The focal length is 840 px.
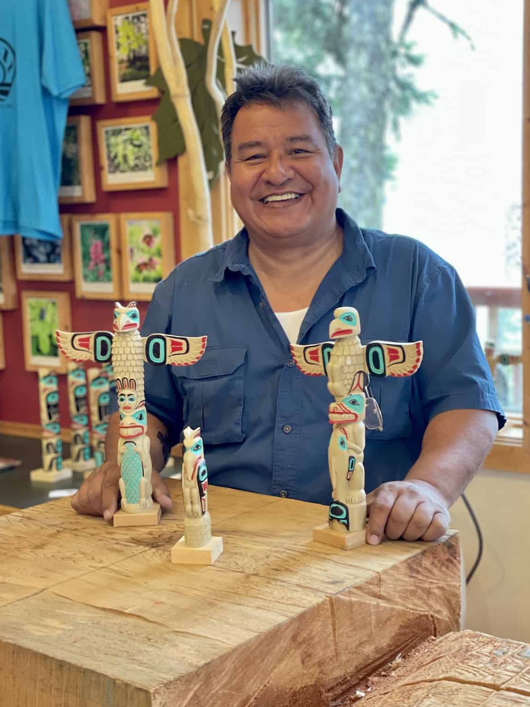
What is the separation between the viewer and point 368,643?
1051 mm

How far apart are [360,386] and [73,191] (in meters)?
2.12

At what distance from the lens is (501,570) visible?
96.7 inches

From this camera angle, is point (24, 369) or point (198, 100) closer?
point (198, 100)

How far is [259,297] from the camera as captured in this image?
1688 millimetres

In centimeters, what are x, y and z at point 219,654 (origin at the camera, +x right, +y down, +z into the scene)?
(-5, 31, 86)

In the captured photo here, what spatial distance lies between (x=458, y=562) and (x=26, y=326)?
8.02ft

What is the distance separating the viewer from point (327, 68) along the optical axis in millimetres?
4521

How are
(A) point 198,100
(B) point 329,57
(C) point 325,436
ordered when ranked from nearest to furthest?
(C) point 325,436
(A) point 198,100
(B) point 329,57

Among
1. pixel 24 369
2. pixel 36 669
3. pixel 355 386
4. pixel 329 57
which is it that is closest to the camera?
pixel 36 669

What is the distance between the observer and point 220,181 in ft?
8.94

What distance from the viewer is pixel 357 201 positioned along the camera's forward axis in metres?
3.80

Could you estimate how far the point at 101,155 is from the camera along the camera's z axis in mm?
2981

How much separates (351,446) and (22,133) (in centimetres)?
207

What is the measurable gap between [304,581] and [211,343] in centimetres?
71

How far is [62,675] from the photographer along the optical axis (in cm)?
86

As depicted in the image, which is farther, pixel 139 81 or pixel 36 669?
pixel 139 81

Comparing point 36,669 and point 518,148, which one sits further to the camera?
point 518,148

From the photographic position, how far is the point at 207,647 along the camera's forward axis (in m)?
0.88

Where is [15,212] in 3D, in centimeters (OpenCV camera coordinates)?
(-87, -49, 294)

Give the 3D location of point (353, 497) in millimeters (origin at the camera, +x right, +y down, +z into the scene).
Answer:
(127, 207, 1201)

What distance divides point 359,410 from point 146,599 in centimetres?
41

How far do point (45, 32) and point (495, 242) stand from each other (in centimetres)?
165
